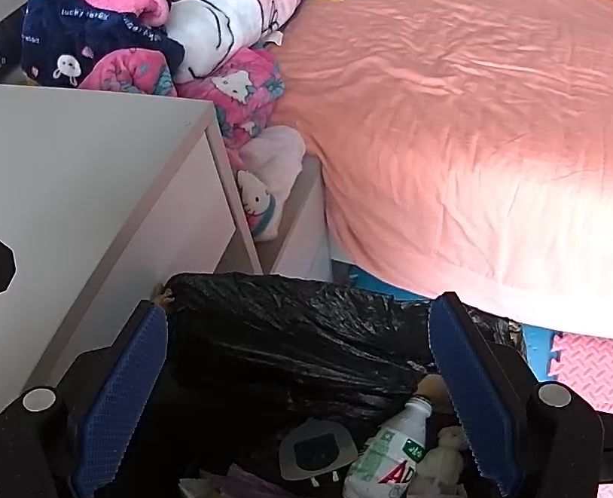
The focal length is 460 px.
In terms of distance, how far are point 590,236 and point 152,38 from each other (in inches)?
31.40

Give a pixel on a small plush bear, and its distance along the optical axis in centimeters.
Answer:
(445,449), 44.8 centimeters

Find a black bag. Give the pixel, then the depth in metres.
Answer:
(298,327), 0.400 metres

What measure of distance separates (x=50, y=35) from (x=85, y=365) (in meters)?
0.675

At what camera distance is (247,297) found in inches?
15.80

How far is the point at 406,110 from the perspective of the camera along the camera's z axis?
812 mm

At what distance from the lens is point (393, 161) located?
2.567 feet

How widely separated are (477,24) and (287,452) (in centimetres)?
102.3

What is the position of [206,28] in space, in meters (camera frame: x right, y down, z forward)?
(-0.172, -0.375, 0.717)

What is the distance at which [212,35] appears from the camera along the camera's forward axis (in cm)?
72.7

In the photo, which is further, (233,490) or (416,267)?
(416,267)

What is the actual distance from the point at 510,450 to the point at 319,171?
2.504 ft

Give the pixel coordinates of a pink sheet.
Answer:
(562, 133)

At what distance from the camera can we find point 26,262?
0.320m

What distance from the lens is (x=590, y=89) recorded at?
2.658 ft

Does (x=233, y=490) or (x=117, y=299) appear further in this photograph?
(x=233, y=490)

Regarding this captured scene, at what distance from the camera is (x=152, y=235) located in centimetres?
37.7

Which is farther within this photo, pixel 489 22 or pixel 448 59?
pixel 489 22

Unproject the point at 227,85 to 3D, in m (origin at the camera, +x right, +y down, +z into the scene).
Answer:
(-0.130, -0.268, 0.723)

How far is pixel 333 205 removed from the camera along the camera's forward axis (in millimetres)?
883
